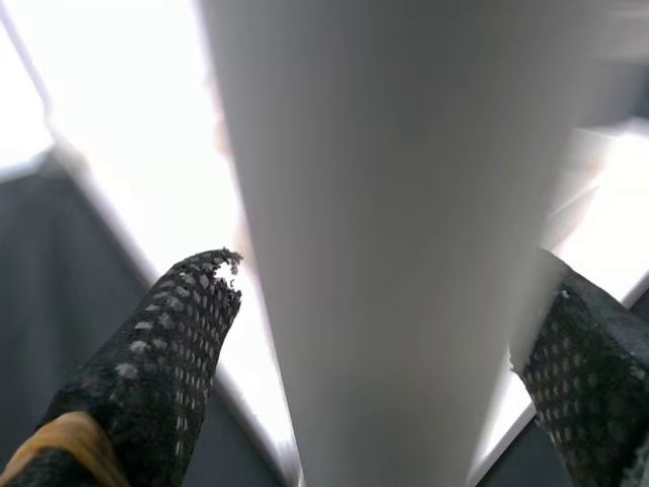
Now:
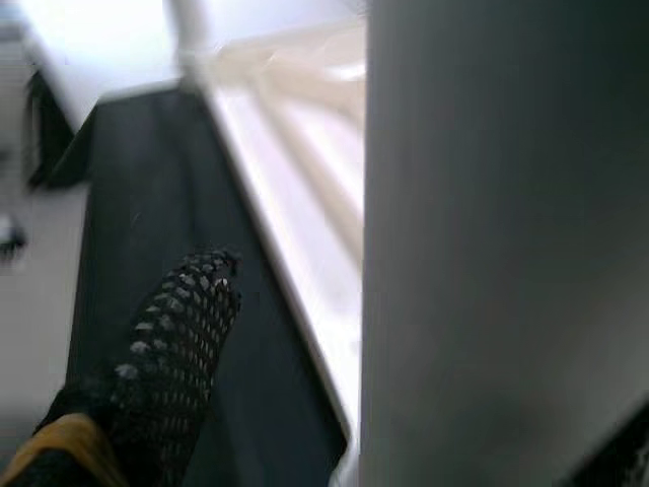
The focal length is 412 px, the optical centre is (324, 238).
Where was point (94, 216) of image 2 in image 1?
out of view
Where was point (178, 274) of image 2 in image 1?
on the gripper
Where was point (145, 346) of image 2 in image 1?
on the gripper
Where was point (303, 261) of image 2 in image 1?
hidden
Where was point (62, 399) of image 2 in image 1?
on the gripper
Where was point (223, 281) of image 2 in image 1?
on the gripper
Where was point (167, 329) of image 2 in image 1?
on the gripper
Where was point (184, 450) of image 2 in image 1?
on the gripper
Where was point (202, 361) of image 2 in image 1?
on the gripper
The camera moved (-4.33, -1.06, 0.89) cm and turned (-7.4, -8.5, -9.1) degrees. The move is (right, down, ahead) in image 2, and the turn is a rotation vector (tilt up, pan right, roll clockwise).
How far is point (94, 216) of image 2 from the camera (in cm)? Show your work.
Same point in image 1: out of view, so can't triangulate
Estimated depth ≈ 31.8 cm
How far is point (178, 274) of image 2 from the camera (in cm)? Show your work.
Same point in image 1: it moves with the camera, so can't triangulate
Estimated depth ≈ 8.0 cm
